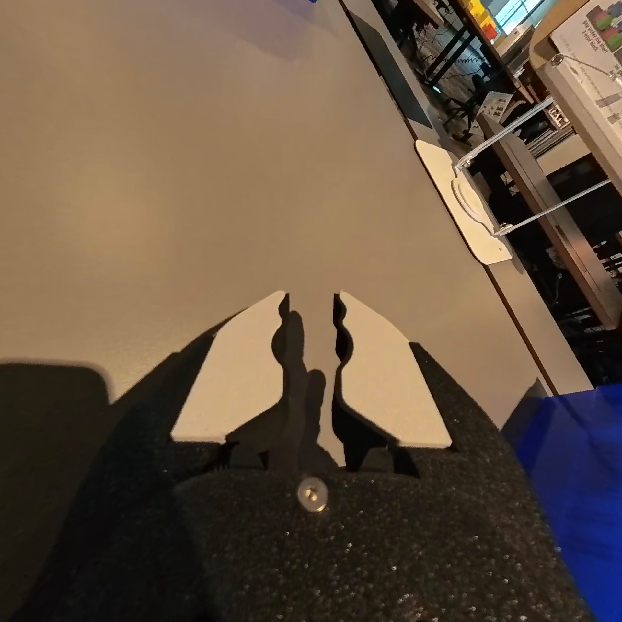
Report the depth value at the point at column 77, row 156. Measure in cm. Just the number.

13.9

how far between the point at column 77, row 156 and the point at column 581, row 315
Measure in cm. Just the number.

196.8

Work out how far the point at column 314, row 220 is from the camera's viewpoint. Measure in cm. Just the number.

22.1

